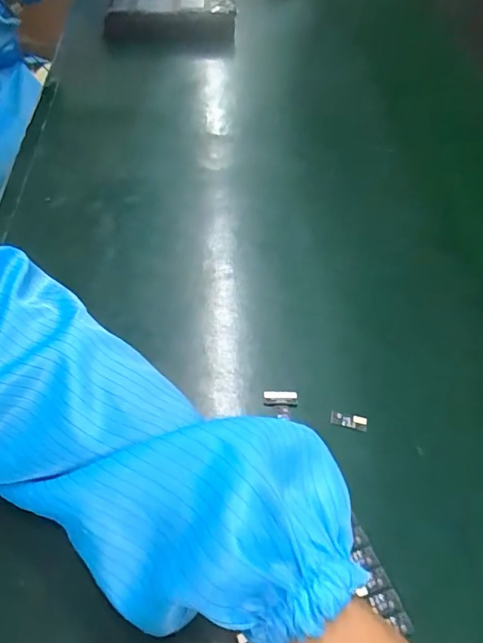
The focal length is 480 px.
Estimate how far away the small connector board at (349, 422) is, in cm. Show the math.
Edges: (330, 418), (367, 424)
Actual span ≈ 2.2 cm
Span in pixels = √((367 − 330)² + (424 − 418)²) = 37 px
Distance = focal length × actual span / span in pixels = 480 × 2.2 / 37 = 28.5 cm
